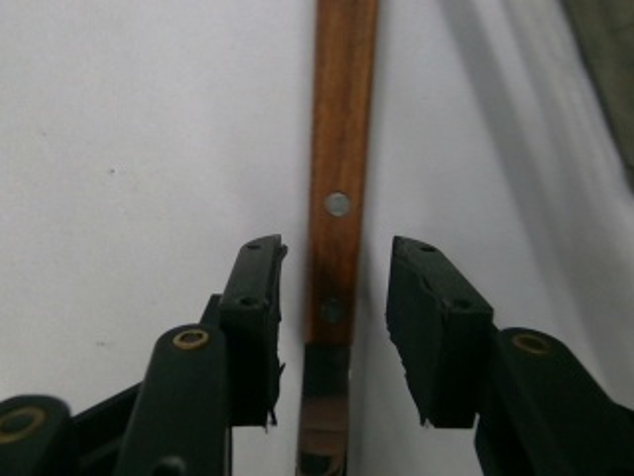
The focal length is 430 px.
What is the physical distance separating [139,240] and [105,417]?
2.49 inches

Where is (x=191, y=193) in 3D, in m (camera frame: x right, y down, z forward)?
(-0.035, -0.012, 0.116)

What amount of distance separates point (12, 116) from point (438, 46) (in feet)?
0.39

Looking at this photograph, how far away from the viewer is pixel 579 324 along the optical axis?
12.2 cm

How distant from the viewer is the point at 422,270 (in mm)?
81

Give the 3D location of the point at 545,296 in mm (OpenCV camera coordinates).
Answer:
(62, 16, 121)

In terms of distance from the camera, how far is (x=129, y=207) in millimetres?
116

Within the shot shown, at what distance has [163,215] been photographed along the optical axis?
0.12m

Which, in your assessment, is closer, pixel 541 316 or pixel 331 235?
pixel 331 235

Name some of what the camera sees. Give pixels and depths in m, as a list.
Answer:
- handle (339, 167): 0.108 m

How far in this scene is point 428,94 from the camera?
11.7cm

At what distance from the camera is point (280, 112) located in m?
0.12

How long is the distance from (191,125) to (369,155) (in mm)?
49

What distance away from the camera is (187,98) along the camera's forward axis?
0.12m

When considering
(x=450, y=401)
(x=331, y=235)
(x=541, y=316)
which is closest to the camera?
(x=450, y=401)

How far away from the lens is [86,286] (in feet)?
0.38

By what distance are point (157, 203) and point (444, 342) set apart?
0.08 meters
